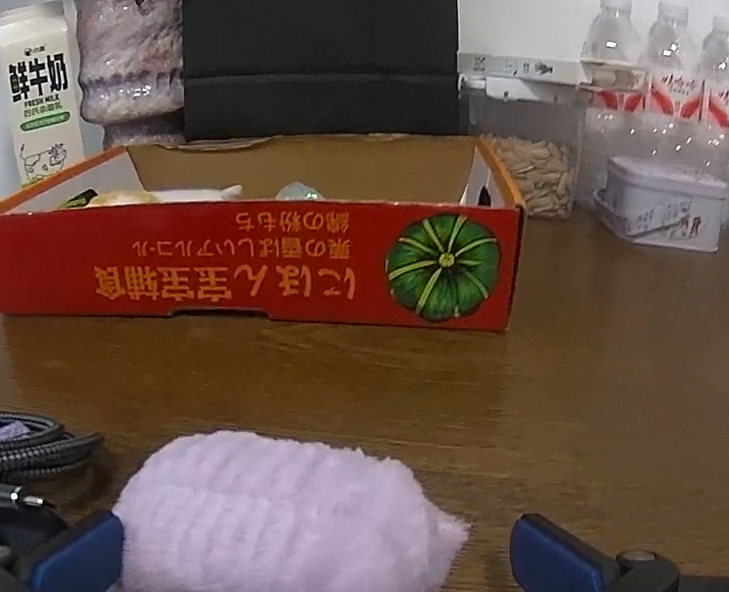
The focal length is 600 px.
- Point 168,203 to point 84,123, how far? In centimeters, please. Answer in JSON.
- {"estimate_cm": 37.1}
- Can you estimate how far point 345,465 is from point 565,278? In centimeters, please. Answer in JSON.
- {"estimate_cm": 31.0}
- please estimate depth for point 84,123
In centimeters, please. Answer in JSON.
- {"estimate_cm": 58.1}
- Let me check the distance from point 706,528 to point 550,349. In centimeters, please. Answer in JSON.
- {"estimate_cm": 13.7}
- which one closer to camera, point 706,528 or point 550,349? Answer in JSON.
- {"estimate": "point 706,528"}
- Guess how far point 345,465 is from the lens. In centimeters, please. Answer in JSON.
- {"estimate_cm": 12.7}
- Point 168,203 or point 565,278: which one is farther away from the camera? Answer in JSON.
- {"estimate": "point 565,278"}
